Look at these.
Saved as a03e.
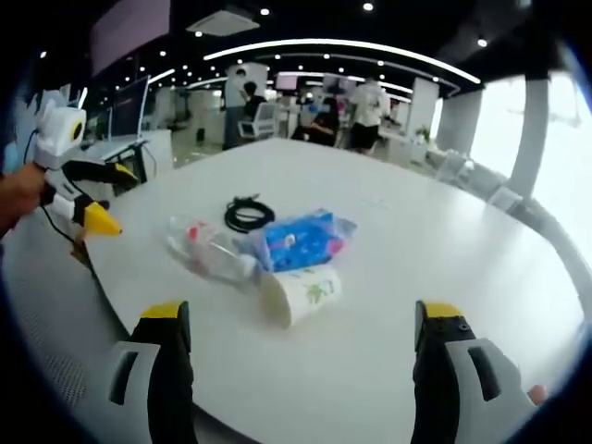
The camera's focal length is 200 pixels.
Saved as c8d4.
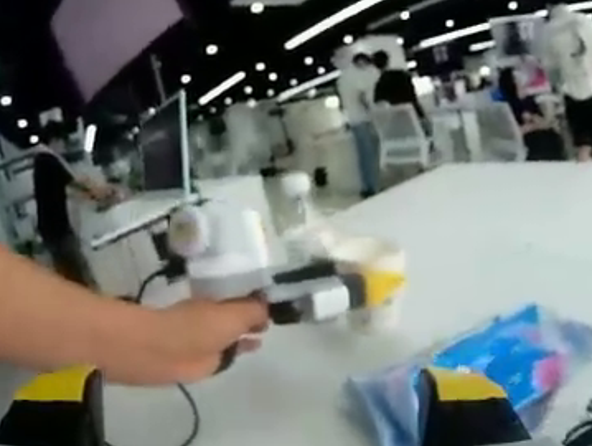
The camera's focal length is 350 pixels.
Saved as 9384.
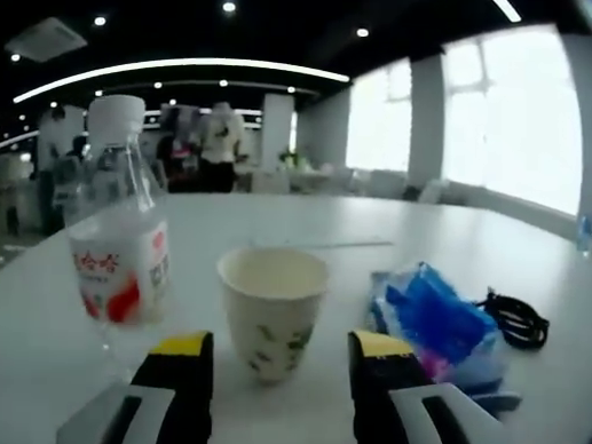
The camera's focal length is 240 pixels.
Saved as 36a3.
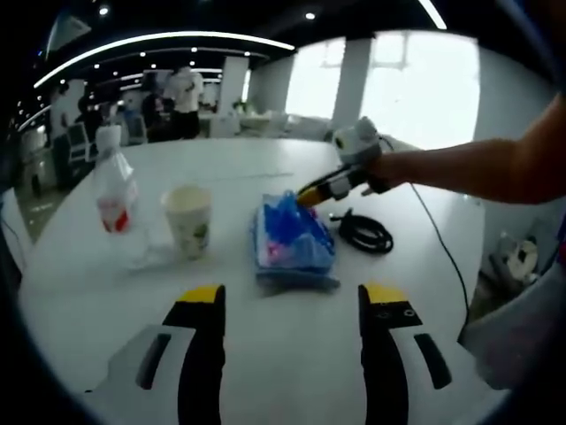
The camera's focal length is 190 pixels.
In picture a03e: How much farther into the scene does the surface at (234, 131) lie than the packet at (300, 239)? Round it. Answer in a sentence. It's 296 centimetres farther away.
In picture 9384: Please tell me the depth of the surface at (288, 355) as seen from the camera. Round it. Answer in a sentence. The surface at (288, 355) sits about 13 centimetres away.
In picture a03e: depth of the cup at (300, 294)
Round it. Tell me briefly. Roughly 19 centimetres.
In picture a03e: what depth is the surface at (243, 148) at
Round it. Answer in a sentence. I'd estimate 91 centimetres.
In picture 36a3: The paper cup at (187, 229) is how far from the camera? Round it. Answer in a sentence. The paper cup at (187, 229) sits about 19 centimetres away.
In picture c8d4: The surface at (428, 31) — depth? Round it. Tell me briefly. 471 centimetres or so.
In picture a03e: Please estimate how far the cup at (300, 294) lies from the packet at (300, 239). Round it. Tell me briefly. Around 12 centimetres, point to point.
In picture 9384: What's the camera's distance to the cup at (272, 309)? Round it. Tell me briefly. 11 centimetres, roughly.
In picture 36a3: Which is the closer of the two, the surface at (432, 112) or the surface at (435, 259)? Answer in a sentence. The surface at (435, 259) is closest.
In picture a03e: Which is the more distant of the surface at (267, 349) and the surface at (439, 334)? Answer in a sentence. The surface at (267, 349) is farther.
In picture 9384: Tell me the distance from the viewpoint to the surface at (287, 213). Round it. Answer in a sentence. It's about 67 centimetres away.
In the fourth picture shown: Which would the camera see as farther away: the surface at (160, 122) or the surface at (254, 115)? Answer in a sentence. The surface at (254, 115), it's more distant.
